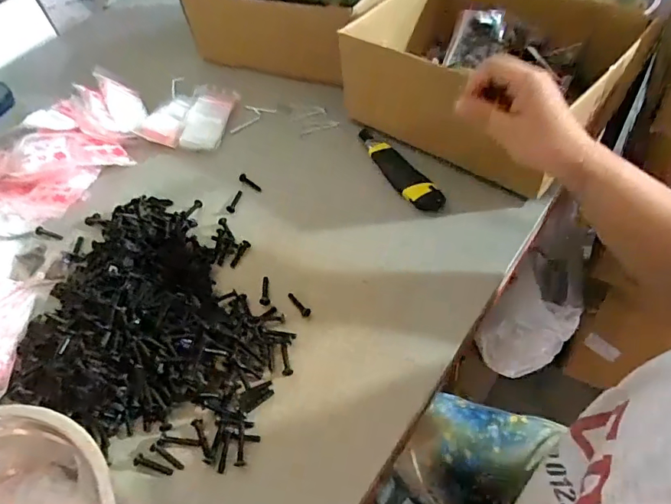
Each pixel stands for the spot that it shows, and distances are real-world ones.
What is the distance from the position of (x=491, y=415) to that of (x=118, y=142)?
657 millimetres

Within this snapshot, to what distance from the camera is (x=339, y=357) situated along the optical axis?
489 mm

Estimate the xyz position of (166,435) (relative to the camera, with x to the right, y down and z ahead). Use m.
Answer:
(-0.161, 0.177, 0.455)

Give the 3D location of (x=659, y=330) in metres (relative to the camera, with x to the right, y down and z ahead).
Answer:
(0.724, 0.175, 1.009)

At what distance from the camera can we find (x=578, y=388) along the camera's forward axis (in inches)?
42.99

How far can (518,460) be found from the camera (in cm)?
53.6

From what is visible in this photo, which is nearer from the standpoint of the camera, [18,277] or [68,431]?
[68,431]

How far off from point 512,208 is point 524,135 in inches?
7.47

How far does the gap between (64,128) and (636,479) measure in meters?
0.82

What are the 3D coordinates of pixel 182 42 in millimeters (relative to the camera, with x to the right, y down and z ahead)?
(-358, -491, 1182)

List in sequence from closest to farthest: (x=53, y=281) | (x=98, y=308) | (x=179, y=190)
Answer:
(x=98, y=308) < (x=53, y=281) < (x=179, y=190)

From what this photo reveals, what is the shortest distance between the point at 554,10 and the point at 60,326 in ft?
2.38

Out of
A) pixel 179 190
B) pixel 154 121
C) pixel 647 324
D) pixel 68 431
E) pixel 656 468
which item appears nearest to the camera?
pixel 656 468

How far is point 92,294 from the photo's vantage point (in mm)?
537

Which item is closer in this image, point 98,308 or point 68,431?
point 68,431

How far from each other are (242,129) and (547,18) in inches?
18.29

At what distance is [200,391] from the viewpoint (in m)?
0.48

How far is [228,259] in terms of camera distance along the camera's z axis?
585 mm

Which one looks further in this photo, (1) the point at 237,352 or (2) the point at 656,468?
(1) the point at 237,352

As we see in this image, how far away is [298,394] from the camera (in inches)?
18.56

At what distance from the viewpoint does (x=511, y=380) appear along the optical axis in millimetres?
1131

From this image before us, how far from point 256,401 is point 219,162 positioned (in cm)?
37.6

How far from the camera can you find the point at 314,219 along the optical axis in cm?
61.3
